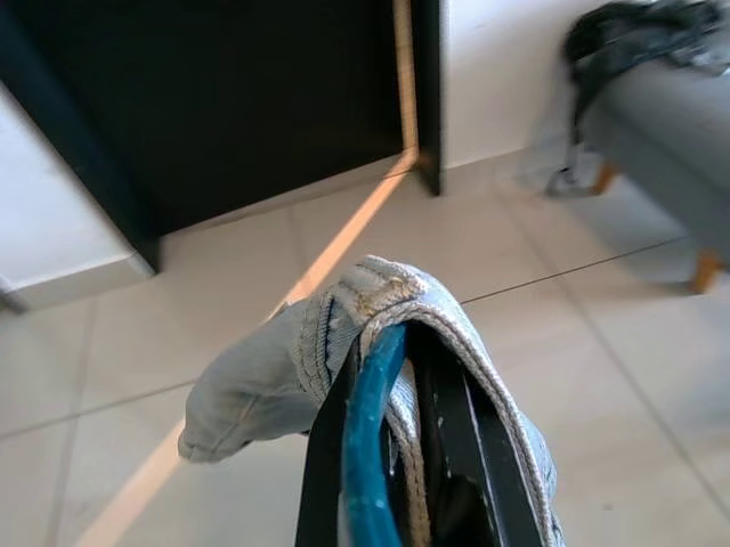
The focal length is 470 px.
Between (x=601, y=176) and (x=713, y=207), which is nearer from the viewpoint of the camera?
(x=713, y=207)

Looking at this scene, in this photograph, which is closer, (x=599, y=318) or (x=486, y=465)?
(x=486, y=465)

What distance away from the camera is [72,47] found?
0.850m

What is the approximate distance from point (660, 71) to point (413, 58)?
0.480 meters

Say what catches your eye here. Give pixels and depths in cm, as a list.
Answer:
- jeans (376, 303): 8.7 cm

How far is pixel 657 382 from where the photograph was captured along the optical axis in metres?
0.839

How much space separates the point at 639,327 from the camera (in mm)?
911

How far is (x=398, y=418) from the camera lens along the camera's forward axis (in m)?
0.074

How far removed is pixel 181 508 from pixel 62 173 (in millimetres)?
677

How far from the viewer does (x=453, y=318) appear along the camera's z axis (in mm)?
82

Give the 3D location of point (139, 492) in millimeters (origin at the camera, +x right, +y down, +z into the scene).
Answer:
(-411, 391, 836)

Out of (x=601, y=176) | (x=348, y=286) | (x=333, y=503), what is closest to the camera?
(x=333, y=503)

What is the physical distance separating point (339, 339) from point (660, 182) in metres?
0.964

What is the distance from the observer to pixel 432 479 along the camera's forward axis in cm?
6.8

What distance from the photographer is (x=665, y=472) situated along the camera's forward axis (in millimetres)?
770

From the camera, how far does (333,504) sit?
6.2 cm

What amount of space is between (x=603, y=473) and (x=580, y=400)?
124 mm

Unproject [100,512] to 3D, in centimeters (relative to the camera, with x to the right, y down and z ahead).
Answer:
(-47.8, 42.4, 83.2)
